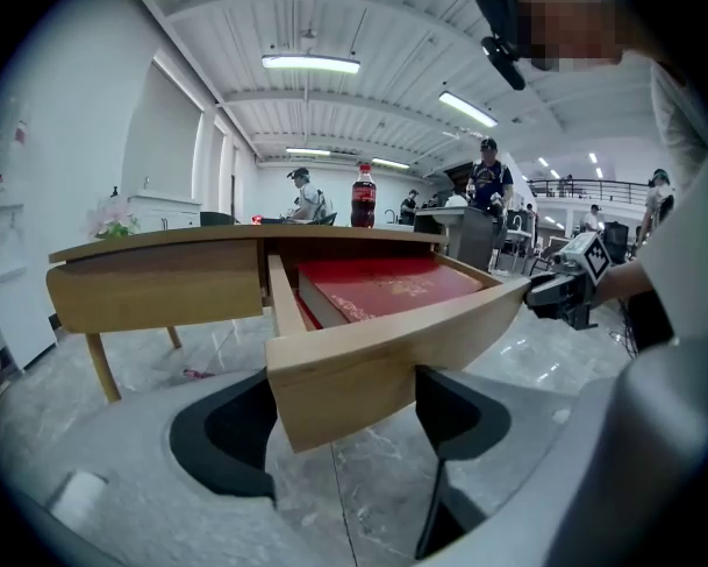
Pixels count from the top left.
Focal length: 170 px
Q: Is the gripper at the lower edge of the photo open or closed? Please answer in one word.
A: Open
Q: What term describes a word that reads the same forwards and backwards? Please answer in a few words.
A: A palindrome
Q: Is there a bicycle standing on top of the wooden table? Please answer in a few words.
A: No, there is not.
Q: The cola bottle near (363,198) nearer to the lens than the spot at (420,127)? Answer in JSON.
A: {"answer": true}
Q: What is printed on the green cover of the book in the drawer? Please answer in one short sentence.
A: The cover of the book is red rather than green, and it bears a gold-coloured decoration.
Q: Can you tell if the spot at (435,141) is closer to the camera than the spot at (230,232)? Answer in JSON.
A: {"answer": false}
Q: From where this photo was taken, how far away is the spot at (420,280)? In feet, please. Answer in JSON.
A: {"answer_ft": 0.8}
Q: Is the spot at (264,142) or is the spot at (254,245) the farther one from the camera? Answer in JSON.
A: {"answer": "spot at (264,142)"}
